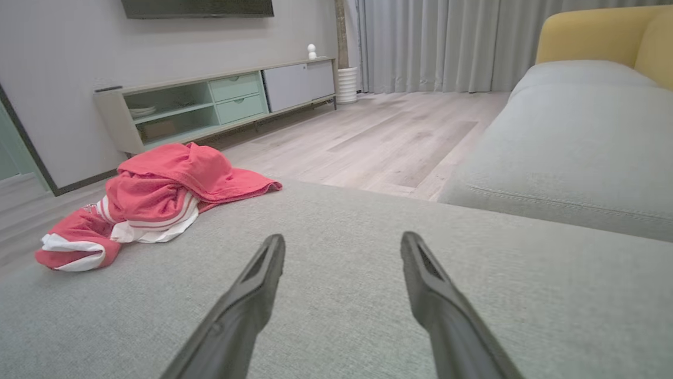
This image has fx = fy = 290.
The garment near <149, 202> — depth? Answer in centimetres. Answer in a sentence.
The camera is 36.5 cm from the garment near <149, 202>.
Distance of point <339, 239> from camera < 48 cm? Return a boolean.
True
Check whether the distance from the camera to point <460, 257> exceeds 10 cm. Return a boolean.
True
